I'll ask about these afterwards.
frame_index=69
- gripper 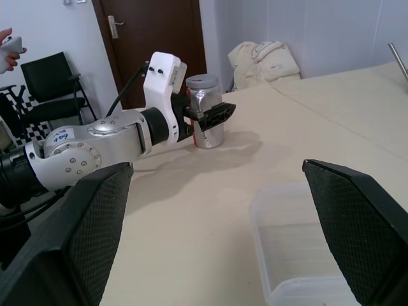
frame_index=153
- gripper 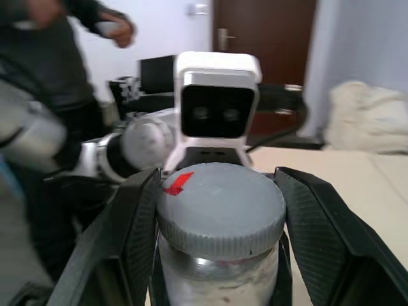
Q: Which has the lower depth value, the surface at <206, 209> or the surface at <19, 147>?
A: surface at <206, 209>
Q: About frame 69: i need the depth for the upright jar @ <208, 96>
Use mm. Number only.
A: 387
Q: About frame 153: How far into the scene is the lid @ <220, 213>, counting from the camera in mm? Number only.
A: 82
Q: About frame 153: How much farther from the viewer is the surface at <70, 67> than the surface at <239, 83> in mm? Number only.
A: 796
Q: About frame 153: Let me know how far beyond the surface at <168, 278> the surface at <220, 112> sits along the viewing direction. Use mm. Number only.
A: 64
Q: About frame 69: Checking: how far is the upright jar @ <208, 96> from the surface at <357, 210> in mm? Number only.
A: 335
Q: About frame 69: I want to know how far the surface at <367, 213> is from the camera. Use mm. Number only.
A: 65
